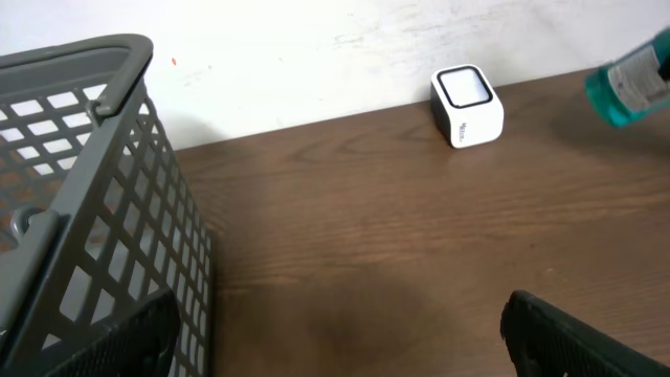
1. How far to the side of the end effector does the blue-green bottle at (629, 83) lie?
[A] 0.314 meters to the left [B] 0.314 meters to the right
[B]
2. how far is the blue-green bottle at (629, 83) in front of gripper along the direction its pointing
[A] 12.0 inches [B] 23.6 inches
[A]
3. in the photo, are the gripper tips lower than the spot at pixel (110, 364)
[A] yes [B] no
[B]
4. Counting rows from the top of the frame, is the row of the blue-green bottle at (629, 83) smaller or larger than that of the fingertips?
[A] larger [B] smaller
[B]
